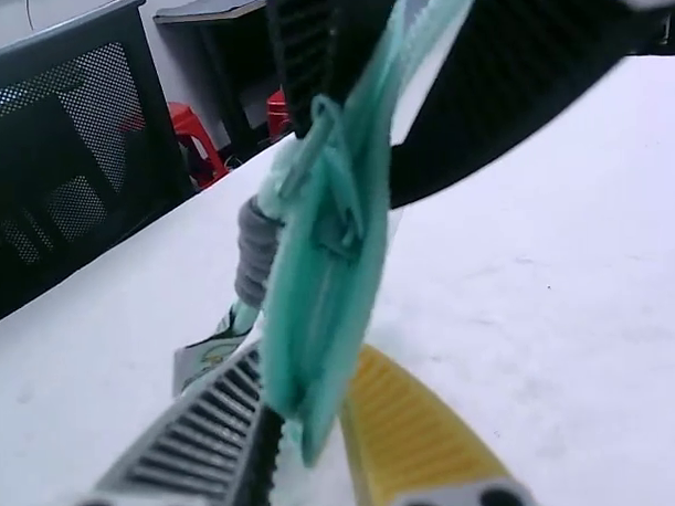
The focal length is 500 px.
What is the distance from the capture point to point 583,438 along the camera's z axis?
226 mm

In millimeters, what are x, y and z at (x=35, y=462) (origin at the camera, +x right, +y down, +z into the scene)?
(-185, 128, 306)

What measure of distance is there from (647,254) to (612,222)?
0.037 metres

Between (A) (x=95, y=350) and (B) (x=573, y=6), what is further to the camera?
(A) (x=95, y=350)

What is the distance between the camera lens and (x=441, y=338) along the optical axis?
11.66 inches

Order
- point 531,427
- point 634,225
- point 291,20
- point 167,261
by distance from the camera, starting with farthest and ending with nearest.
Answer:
point 167,261, point 634,225, point 531,427, point 291,20

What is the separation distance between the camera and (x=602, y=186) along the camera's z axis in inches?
14.47

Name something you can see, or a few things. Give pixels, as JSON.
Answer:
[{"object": "red stool", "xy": [190, 139]}]

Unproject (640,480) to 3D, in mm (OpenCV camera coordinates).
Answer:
(124, 93, 204)

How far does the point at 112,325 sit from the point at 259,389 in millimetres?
338

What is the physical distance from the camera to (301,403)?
9.9 cm

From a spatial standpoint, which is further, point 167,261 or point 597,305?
point 167,261

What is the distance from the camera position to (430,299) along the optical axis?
32.4cm

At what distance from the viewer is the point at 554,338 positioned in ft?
0.899

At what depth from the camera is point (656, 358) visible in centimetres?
24.8

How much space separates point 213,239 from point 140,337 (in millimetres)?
117

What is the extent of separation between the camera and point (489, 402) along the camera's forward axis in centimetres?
25.3

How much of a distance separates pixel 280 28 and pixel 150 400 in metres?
0.289
